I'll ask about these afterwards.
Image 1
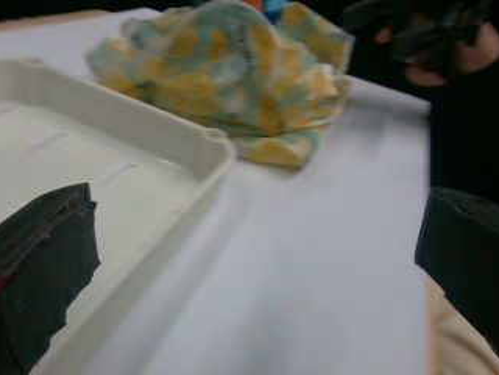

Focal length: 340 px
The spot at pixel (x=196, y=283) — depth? Close to 0.180 metres.
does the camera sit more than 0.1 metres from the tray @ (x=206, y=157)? yes
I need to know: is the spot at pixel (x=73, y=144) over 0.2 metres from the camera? yes
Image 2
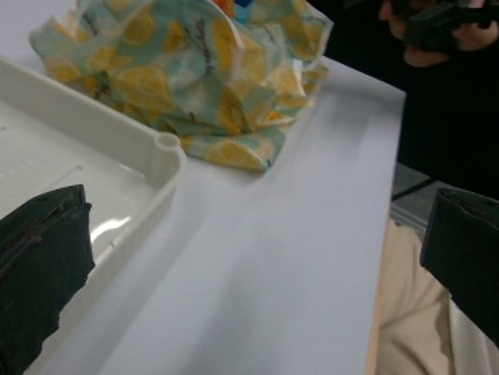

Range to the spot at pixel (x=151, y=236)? I'd estimate 0.204 metres.
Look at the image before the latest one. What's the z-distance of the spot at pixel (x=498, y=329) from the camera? About 0.075 metres from the camera.
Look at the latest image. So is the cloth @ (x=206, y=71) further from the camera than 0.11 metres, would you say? yes
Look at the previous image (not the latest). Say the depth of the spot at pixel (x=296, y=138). Roughly 0.283 metres.
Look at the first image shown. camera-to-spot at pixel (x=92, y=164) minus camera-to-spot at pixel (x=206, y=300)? 0.059 metres behind.
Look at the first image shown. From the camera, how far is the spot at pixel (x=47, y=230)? About 0.068 metres.
